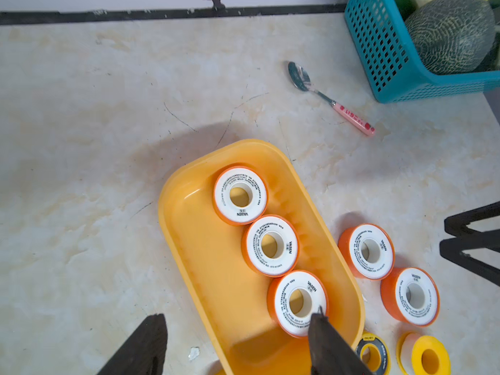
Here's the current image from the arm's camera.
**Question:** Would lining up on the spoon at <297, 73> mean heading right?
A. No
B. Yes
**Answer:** B

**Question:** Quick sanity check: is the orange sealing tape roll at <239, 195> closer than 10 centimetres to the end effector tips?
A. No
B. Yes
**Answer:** A

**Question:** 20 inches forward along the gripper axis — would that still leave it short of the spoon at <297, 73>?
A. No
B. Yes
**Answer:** A

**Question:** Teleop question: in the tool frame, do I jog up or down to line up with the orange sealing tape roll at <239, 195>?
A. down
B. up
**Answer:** A

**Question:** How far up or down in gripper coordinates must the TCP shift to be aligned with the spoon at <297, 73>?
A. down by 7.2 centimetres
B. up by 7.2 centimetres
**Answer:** B

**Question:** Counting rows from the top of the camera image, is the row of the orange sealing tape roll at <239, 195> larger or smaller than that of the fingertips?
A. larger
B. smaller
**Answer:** B

